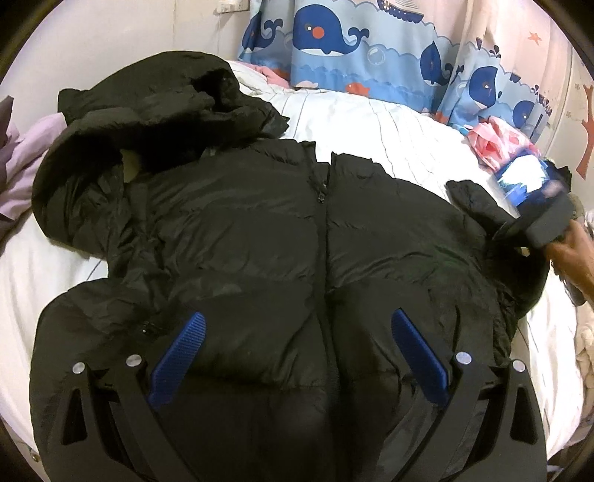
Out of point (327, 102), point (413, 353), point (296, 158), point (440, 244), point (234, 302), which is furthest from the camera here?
point (327, 102)

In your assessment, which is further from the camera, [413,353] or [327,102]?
[327,102]

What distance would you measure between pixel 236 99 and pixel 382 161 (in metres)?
0.440

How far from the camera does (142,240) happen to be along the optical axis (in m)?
0.234

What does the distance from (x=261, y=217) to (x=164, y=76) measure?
0.510m

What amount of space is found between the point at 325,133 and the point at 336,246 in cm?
49.6

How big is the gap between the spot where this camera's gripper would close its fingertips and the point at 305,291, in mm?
84

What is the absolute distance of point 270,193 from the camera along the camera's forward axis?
325mm

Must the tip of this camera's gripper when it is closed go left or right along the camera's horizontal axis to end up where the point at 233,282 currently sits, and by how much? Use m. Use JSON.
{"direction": "left", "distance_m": 0.060}

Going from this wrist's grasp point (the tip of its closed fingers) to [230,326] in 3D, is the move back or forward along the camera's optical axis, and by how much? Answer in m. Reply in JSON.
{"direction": "forward", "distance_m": 0.030}

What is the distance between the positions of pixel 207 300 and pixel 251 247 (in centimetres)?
8.3

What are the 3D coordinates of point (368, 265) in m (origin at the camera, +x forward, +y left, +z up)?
(0.257, -0.082, -0.019)

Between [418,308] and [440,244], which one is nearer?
[418,308]

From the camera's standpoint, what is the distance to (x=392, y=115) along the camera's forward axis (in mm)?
754

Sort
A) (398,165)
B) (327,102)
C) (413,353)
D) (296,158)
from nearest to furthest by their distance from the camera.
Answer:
(413,353) → (296,158) → (398,165) → (327,102)

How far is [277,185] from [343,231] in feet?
0.408

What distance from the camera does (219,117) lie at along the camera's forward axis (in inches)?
15.78

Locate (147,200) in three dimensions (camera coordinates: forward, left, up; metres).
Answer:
(0.302, 0.239, 0.077)

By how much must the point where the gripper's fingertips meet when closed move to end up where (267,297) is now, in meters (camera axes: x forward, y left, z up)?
(0.064, 0.026, -0.008)

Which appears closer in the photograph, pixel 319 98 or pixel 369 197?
pixel 369 197

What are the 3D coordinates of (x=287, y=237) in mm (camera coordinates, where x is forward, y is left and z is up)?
(269, 12, 13)

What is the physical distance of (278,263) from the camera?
0.784ft

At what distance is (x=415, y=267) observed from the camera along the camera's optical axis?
258 mm

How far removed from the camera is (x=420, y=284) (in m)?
0.238

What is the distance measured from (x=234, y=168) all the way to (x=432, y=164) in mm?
578

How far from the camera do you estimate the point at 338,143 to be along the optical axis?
0.599m

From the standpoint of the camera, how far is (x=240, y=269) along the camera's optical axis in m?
0.225
